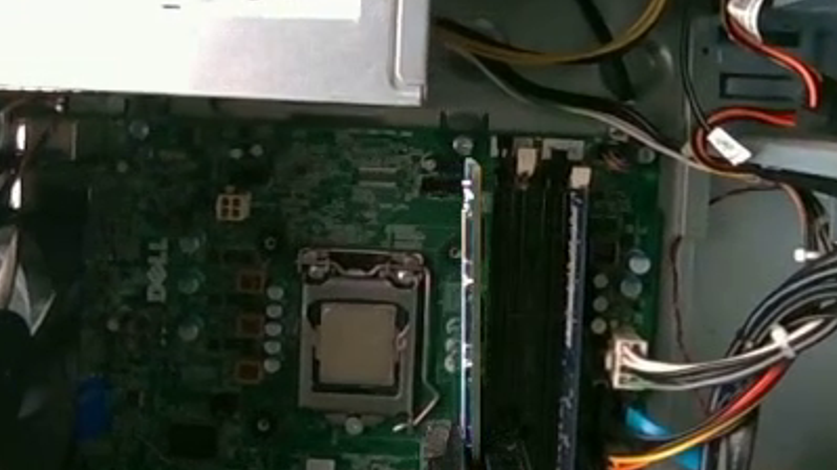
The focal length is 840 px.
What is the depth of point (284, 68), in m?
0.193
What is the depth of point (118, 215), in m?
0.339
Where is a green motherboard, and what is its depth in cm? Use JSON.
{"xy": [271, 359], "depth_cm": 33.1}
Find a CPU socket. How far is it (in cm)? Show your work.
Position in the image: (361, 292)
Opposite edges: (363, 250), (363, 414)
Size in pixels = 414 - 250 = 164 px
Physical size ~ 6.6 cm
Distance from the camera = focal length * physical size / size in pixels = 840 * 6.6 / 164 = 33.8 cm
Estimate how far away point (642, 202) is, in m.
0.334
